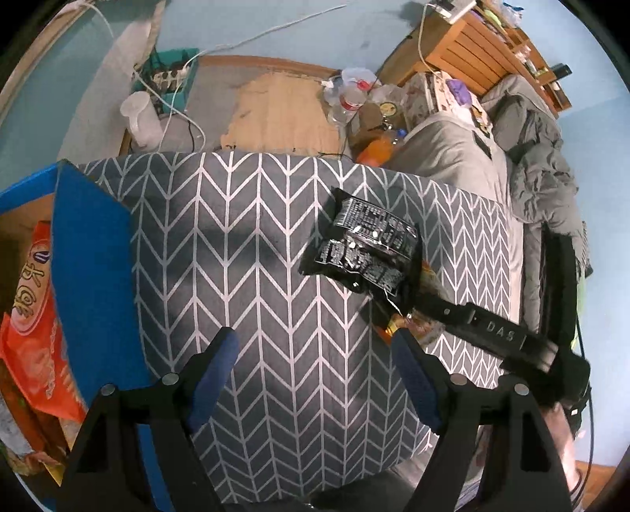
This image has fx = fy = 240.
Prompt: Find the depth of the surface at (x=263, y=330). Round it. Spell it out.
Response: Twenty centimetres

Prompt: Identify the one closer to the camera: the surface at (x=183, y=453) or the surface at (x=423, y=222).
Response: The surface at (x=183, y=453)

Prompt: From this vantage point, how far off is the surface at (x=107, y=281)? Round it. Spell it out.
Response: Twelve centimetres

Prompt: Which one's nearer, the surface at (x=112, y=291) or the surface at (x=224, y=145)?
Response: The surface at (x=112, y=291)

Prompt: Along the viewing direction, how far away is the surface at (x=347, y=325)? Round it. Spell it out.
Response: Twenty-two centimetres

